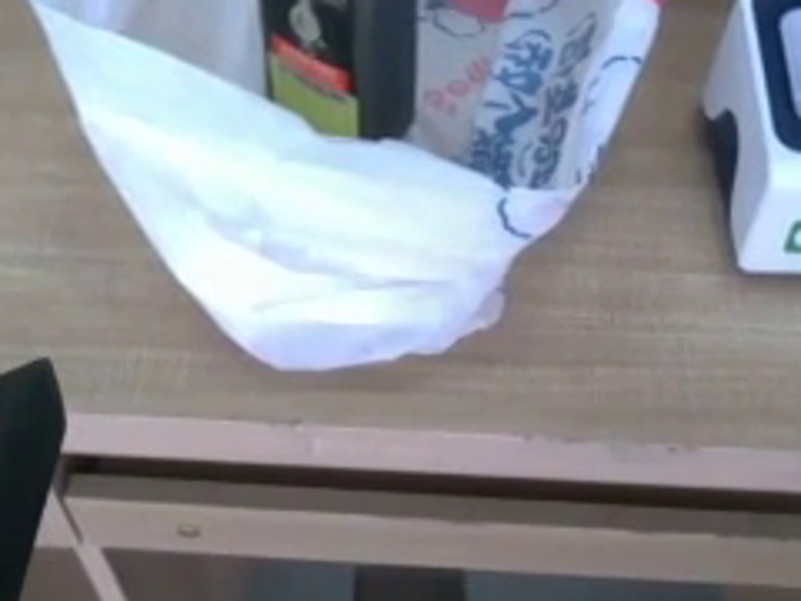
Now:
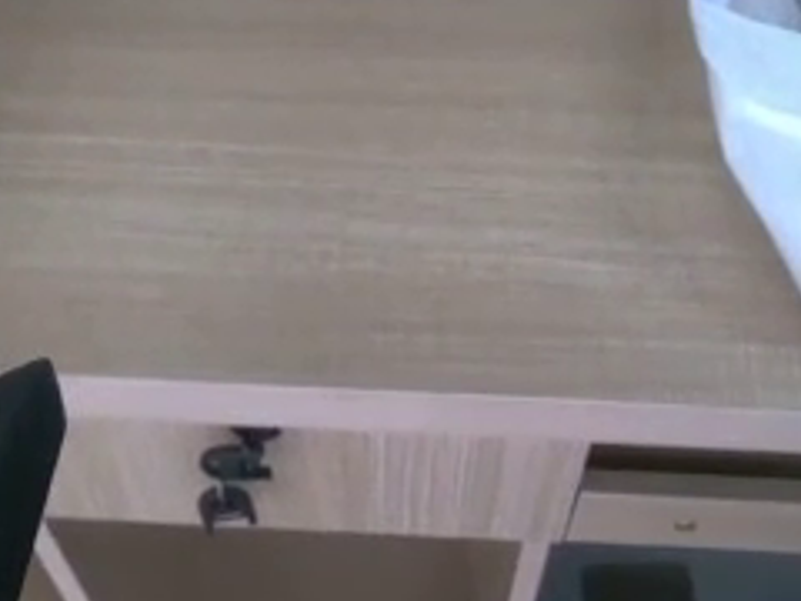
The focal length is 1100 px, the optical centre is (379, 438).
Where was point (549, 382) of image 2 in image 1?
out of view
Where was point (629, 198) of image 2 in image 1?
[80, 202]
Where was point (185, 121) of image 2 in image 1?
out of view
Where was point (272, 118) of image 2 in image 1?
out of view
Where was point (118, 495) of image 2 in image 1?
out of view
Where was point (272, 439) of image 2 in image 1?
out of view
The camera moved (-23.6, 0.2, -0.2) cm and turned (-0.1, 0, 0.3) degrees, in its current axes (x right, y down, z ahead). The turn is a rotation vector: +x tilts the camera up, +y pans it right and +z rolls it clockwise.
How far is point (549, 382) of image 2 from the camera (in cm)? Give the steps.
Same point in image 1: out of view, so can't triangulate
Depth ~ 41.6 cm
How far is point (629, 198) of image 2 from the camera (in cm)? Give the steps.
Same point in image 1: (80, 202)
Lens distortion: small
With the camera's turn undone = (80, 202) rotated by (0.1, 0, -0.3) degrees = (79, 202)
Parallax in x = 79 - 629 = -550 px
Pixels from centre = 79 - 379 = -300 px
Depth = (focal length * move right - pixels from centre * move ahead) / parallax = (1100 * (-23.6) - (-300) * (-0.2)) / (-550) = (-25960 - 60) / (-550) = -26020 / (-550) = 47.3 cm
